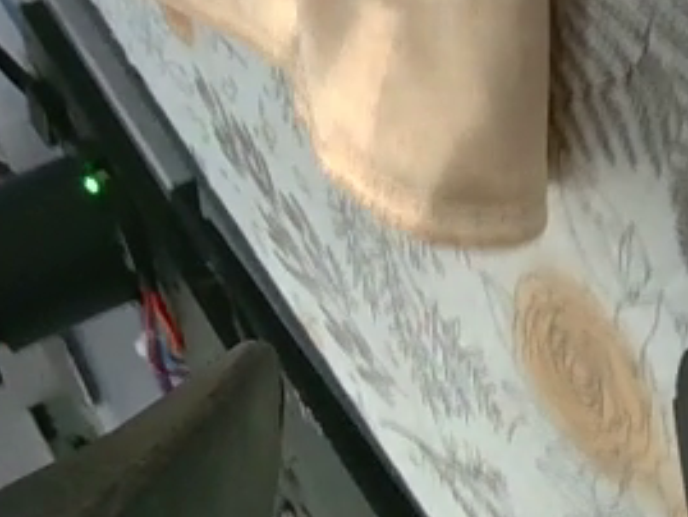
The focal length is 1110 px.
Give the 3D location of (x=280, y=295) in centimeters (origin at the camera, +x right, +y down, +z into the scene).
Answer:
(-1.8, 1.1, 33.3)

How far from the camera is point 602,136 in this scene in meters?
0.154

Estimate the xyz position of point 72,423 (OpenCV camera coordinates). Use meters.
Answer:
(-0.559, 0.345, 2.427)

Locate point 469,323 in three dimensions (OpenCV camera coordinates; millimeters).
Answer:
(25, 13, 220)

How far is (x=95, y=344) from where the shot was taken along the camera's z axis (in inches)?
29.06

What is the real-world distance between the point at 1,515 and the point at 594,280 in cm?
10.5

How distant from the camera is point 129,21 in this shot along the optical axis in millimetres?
361

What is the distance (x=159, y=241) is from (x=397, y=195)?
253 mm

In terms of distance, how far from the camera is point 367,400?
0.298m

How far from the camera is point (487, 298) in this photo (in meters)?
0.209

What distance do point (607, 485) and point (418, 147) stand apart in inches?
3.06

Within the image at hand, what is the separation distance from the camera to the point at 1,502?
0.095m

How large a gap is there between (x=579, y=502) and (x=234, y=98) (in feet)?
0.474

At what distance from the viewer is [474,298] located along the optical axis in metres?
0.213

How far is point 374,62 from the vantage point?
15.5 cm

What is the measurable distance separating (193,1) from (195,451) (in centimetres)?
18.5

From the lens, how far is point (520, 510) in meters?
0.235
